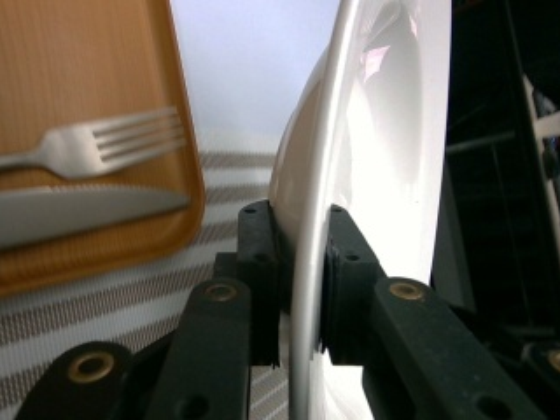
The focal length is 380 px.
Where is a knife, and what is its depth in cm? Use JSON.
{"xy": [16, 217], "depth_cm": 14.9}
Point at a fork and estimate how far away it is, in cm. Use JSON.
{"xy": [88, 149], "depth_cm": 17.5}
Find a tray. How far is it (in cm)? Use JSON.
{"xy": [7, 69], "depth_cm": 15.8}
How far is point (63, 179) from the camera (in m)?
0.168
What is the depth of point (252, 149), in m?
0.272
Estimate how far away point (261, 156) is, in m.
0.277
